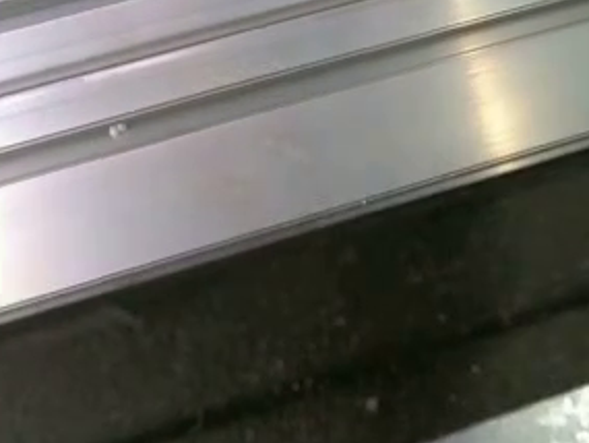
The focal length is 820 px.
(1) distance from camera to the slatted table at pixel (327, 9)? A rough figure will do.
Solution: 23 cm from the camera.
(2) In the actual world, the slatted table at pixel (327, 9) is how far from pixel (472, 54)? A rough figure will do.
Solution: Approximately 4 cm.
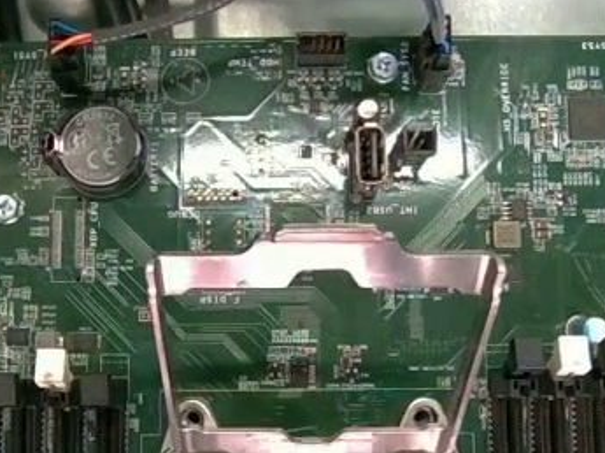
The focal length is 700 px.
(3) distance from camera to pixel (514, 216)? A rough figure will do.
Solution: 18 cm from the camera.
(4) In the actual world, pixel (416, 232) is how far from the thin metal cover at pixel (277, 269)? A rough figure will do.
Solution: Approximately 6 cm.
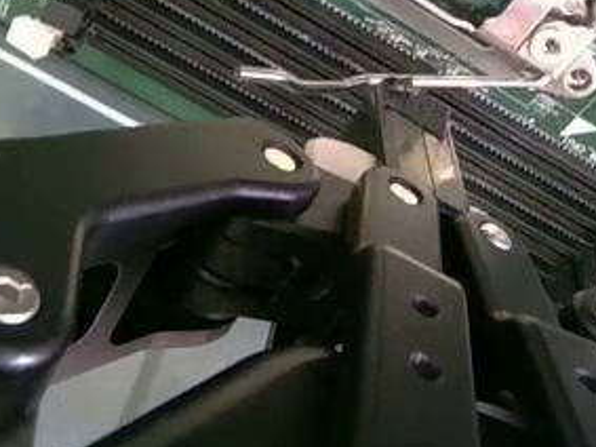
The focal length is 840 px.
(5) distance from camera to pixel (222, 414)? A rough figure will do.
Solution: 8 cm from the camera.
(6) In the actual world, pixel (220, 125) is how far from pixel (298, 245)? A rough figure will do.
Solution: Approximately 2 cm.
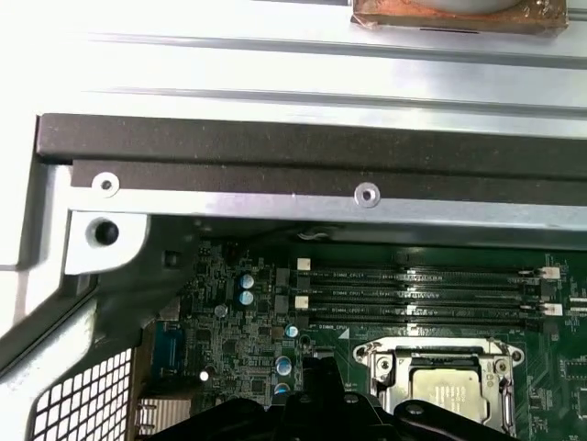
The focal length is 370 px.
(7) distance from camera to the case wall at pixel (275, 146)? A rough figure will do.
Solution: 7 cm from the camera.
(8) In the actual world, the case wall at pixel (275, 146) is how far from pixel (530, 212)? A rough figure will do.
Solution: Approximately 5 cm.
